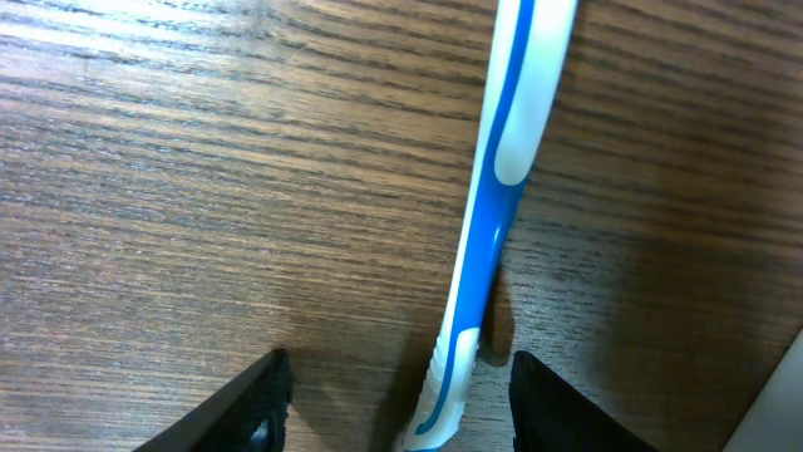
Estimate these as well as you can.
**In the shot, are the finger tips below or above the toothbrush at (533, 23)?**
The finger tips appear below the toothbrush at (533, 23) in the shot.

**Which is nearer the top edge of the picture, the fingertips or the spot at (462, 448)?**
The fingertips are nearer the top of the picture than the spot at (462, 448).

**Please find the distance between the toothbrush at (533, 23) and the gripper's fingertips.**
It measures 7.6 centimeters.

